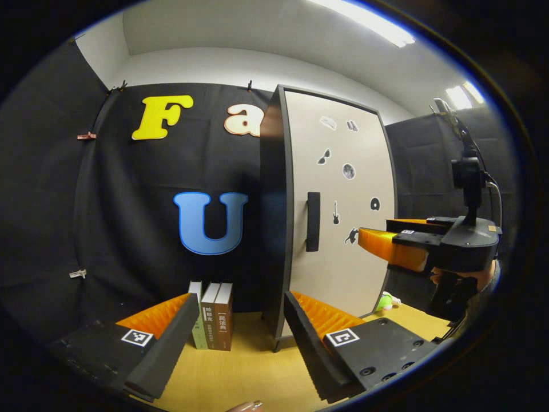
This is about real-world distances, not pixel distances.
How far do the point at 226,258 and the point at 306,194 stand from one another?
1.877 ft

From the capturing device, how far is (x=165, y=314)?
88 millimetres

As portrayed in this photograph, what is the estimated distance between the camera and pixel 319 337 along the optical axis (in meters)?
0.075

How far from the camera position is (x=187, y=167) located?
733 millimetres

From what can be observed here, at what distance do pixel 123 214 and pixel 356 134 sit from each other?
93.2cm

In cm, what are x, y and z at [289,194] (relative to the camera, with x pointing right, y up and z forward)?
(3.5, 3.1, 42.8)

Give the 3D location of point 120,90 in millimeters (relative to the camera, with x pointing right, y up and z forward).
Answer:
(-785, 749, 524)

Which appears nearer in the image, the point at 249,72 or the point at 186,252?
the point at 186,252

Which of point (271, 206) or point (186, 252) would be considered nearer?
point (271, 206)

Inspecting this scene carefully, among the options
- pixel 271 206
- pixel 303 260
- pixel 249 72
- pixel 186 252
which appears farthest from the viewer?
pixel 249 72

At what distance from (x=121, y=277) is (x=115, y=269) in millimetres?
52

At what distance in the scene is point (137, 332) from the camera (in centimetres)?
5.4

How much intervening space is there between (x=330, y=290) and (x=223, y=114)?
987 mm

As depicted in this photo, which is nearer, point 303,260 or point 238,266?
point 303,260

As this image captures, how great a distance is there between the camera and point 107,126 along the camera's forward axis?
51.5 centimetres

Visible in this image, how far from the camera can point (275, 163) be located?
513 millimetres

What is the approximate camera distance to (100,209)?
0.519 metres

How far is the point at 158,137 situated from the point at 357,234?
2.939 ft

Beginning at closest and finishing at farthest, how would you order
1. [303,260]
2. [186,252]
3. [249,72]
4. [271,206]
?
1. [303,260]
2. [271,206]
3. [186,252]
4. [249,72]

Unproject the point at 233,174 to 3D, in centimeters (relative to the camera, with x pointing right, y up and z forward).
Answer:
(-19.2, 17.1, 83.4)

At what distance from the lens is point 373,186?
480mm

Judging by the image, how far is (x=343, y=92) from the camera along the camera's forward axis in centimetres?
113.3

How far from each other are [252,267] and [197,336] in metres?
0.484
